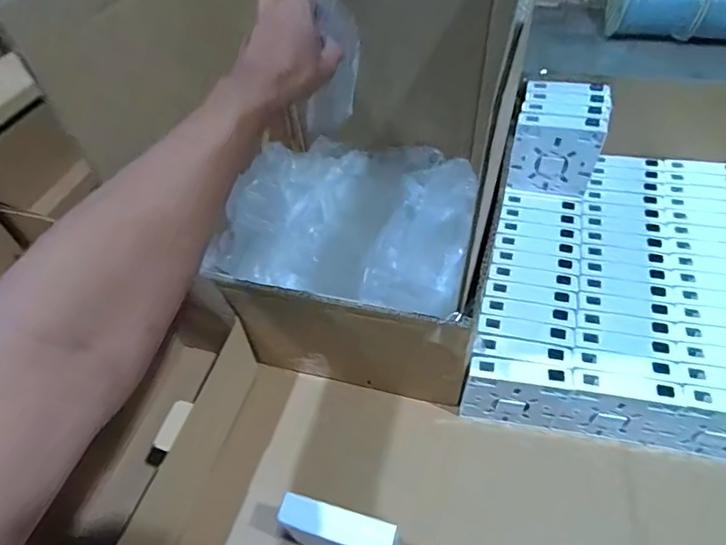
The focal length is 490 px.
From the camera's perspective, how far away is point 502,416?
469 millimetres

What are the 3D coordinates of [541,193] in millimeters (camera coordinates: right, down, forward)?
(205, -90, 559)

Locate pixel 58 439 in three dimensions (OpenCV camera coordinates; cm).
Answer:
(-13.0, 7.1, 20.8)

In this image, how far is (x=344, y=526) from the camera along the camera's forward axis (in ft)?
1.147

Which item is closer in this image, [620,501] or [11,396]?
[11,396]

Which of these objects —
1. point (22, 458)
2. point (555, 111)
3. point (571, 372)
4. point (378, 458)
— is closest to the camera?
point (22, 458)

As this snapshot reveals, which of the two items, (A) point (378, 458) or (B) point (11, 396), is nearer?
(B) point (11, 396)

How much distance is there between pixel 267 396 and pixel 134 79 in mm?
325

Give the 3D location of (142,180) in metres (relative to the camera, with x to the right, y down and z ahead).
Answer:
(-0.136, -0.057, 0.301)

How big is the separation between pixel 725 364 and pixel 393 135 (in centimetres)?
42.7

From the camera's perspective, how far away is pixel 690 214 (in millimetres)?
525

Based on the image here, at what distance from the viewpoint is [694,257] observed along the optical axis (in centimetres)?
49.0

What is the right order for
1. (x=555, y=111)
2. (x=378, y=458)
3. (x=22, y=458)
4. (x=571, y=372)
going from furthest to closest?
(x=555, y=111) → (x=378, y=458) → (x=571, y=372) → (x=22, y=458)

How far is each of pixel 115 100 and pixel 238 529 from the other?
1.250 ft

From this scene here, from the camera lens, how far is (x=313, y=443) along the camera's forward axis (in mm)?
478

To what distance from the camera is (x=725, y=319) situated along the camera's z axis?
44.6 centimetres

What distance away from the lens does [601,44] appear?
7.537ft

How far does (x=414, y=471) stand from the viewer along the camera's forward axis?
45.5 centimetres

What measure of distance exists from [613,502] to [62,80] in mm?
555

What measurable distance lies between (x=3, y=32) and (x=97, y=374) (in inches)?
8.22

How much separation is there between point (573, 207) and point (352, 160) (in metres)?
0.281

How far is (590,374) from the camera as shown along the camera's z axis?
0.420m

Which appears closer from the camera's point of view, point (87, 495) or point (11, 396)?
point (11, 396)
